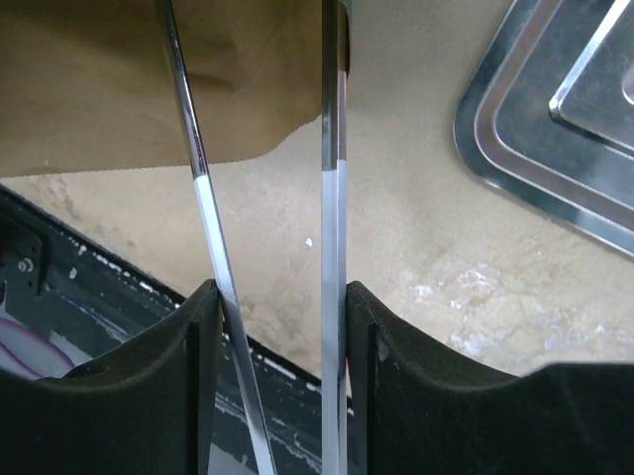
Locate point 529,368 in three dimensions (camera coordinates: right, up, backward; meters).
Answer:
(0.130, -0.081, -0.268)

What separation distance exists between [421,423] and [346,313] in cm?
7.4

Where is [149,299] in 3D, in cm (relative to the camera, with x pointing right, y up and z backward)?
(-14.6, -5.4, -36.1)

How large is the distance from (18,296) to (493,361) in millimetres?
439

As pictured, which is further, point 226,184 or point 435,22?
point 226,184

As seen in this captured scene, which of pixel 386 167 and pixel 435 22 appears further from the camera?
pixel 386 167

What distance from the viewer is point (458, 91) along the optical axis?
240 mm

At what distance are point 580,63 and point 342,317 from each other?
18.5cm

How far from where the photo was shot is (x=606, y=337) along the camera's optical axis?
0.815 feet

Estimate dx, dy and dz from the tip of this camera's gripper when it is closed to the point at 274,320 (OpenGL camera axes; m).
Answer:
(-0.021, -0.045, -0.175)

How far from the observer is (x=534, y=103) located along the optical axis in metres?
0.229

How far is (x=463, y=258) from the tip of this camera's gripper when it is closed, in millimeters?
152

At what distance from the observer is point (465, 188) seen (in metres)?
0.253

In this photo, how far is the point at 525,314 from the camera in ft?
0.854

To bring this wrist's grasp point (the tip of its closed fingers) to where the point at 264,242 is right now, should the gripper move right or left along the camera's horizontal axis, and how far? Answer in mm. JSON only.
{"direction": "left", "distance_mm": 27}

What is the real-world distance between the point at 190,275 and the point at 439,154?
210 millimetres

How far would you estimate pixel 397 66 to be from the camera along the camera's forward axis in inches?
9.73

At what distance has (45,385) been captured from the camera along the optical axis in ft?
0.134

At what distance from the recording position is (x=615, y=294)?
24.1cm

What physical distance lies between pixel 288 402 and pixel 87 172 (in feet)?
0.829

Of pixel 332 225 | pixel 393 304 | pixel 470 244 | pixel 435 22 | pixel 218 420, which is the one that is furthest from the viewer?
pixel 218 420

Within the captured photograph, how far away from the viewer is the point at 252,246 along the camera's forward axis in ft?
1.028

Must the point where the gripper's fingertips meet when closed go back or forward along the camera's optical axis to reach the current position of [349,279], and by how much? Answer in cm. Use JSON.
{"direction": "forward", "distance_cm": 14.5}

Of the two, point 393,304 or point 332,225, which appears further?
point 393,304

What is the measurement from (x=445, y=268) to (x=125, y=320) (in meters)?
0.280

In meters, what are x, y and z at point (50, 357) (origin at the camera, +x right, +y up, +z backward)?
(-0.281, -0.126, -0.427)

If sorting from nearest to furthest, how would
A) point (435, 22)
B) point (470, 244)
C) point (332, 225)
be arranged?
1. point (332, 225)
2. point (435, 22)
3. point (470, 244)
